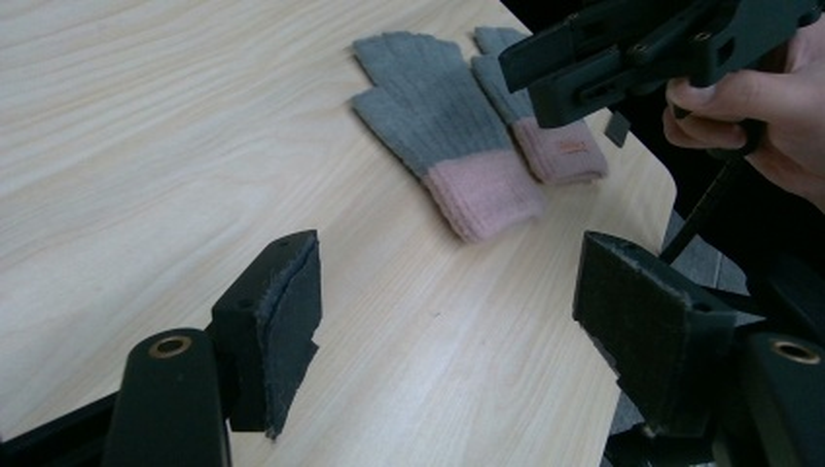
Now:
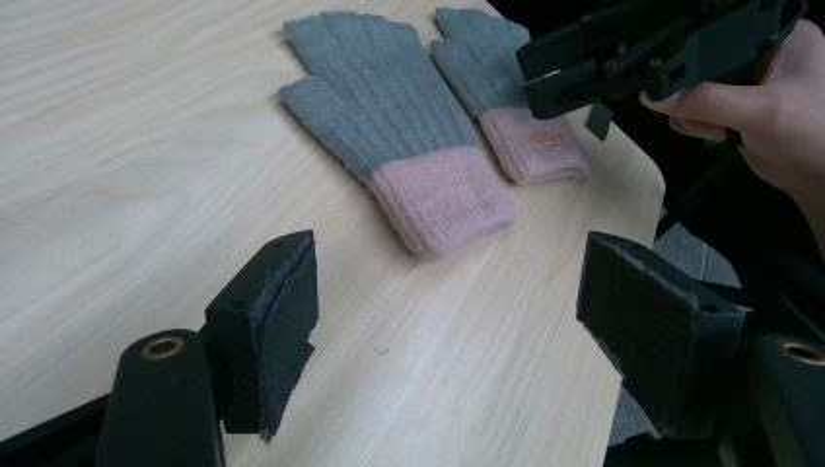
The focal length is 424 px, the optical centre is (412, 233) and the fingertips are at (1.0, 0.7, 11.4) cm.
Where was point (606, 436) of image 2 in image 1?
[610, 416]
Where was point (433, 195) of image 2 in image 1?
[476, 189]
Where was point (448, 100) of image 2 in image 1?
[486, 109]
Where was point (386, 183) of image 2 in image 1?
[439, 178]
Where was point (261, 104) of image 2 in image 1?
[337, 109]
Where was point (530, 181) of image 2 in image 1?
[556, 182]
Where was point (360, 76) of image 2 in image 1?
[415, 88]
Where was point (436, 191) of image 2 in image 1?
[479, 186]
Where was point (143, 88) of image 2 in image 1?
[247, 95]
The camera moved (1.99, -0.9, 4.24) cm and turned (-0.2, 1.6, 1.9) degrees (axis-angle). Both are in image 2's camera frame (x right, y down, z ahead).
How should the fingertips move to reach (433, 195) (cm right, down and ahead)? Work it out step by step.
Match in image 1: (476, 189)
Lens distortion: small
Corrected for the turn = (476, 189) rotated by (0.2, -1.6, -1.9) degrees = (462, 186)
Parallax in x = 462 − 433 = 29 px
Pixels from centre = 462 − 412 = 50 px
Depth = (focal length × move right − pixels from centre × move ahead) / parallax = (424 × 1.99 − 50 × 4.24) / 29 = (843.76 − 212) / 29 = 631.76 / 29 = 21.8 cm
Right of the camera = (x − centre x) × depth / focal length = (433 − 412) × 21.8 / 424 = 1.1 cm
Down from the camera = (y − centre y) × depth / focal length = (195 − 233) × 21.8 / 424 = -2.0 cm
Offset = (right, down, depth) − fingertips = (1.1, -2.0, 21.8) − (1.0, 0.7, 11.4) = (0.1, -2.7, 10.4) cm
Is that point where the fingertips would close? no
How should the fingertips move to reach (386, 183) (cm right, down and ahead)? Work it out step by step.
Match in image 1: (439, 178)
Lens distortion: small
Corrected for the turn = (439, 178) rotated by (0.2, -1.6, -1.9) degrees = (425, 176)
Parallax in x = 425 − 386 = 39 px
Pixels from centre = 425 − 412 = 13 px
Depth = (focal length × move right − pixels from centre × move ahead) / parallax = (424 × 1.99 − 13 × 4.24) / 39 = (843.76 − 55.12) / 39 = 788.64 / 39 = 20.2 cm
Right of the camera = (x − centre x) × depth / focal length = (386 − 412) × 20.2 / 424 = -1.2 cm
Down from the camera = (y − centre y) × depth / focal length = (183 − 233) × 20.2 / 424 = -2.4 cm
Offset = (right, down, depth) − fingertips = (-1.2, -2.4, 20.2) − (1.0, 0.7, 11.4) = (-2.2, -3.1, 8.8) cm
Is that point where the fingertips would close? no
